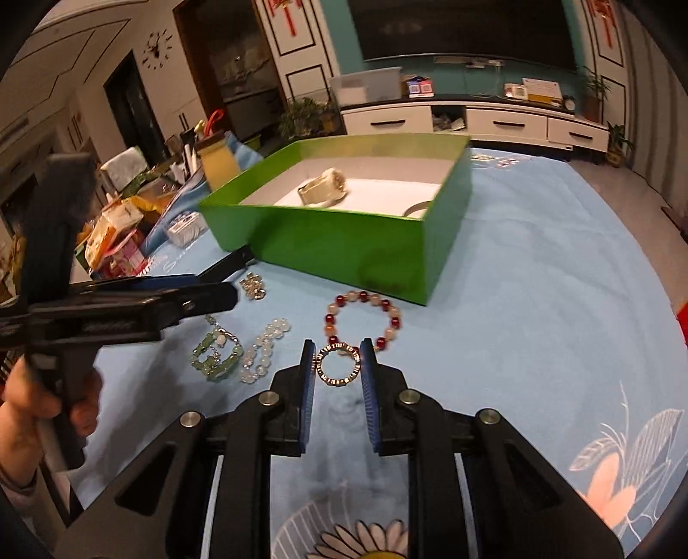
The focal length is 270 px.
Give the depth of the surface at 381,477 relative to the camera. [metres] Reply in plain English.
The camera sees the surface at 381,477 at a depth of 0.112 m.
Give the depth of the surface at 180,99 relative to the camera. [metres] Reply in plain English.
The camera sees the surface at 180,99 at a depth of 1.916 m.
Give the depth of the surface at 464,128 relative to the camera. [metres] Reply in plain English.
The camera sees the surface at 464,128 at a depth of 1.427 m.
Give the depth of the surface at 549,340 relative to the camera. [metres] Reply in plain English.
The camera sees the surface at 549,340 at a depth of 0.137 m.
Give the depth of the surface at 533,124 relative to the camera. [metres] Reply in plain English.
The camera sees the surface at 533,124 at a depth of 1.173 m.
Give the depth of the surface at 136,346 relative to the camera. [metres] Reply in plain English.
The camera sees the surface at 136,346 at a depth of 0.231 m.
